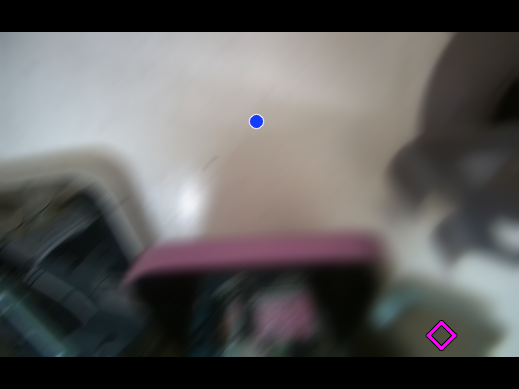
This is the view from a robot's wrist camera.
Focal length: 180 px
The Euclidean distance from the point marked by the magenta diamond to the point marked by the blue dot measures 15.5 centimeters.
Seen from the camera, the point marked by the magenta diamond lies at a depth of 10.7 centimeters.
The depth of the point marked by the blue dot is 7.0 centimeters.
